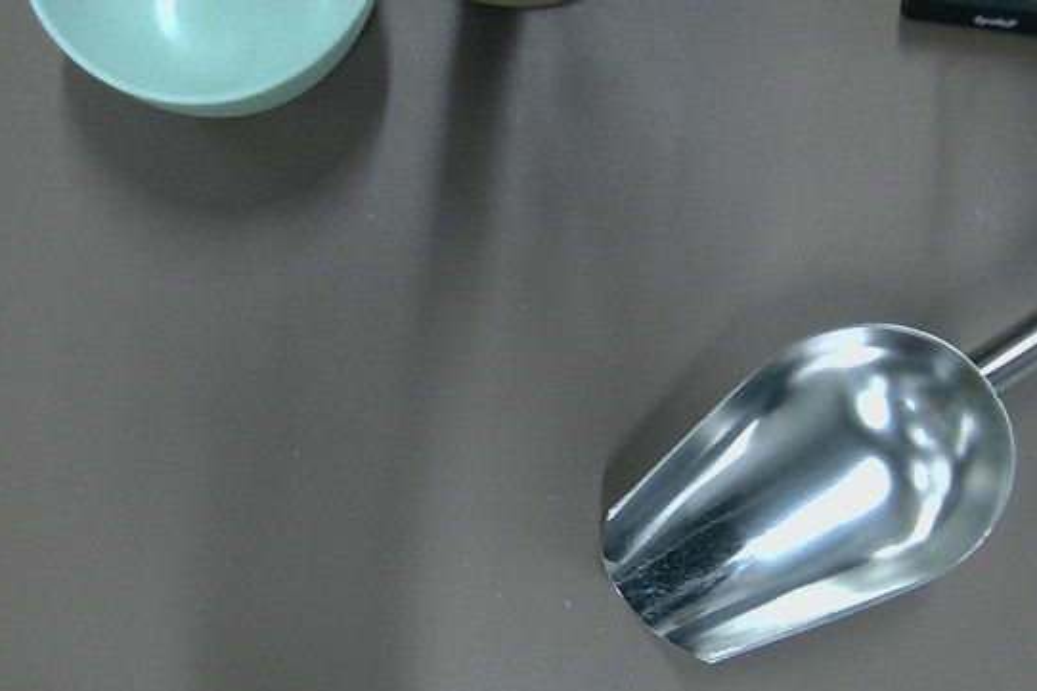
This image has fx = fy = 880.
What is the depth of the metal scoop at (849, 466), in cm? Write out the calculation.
Real size ≈ 14.9 cm
Edges: (604, 565), (1000, 407)
Size in pixels = √((1000 − 604)² + (565 − 407)²) = 426 px
Distance = focal length × real size ÷ size in pixels = 880 × 14.9 ÷ 426 = 30.8 cm
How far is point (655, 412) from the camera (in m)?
0.357
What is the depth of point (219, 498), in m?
0.365
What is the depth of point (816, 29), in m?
0.354
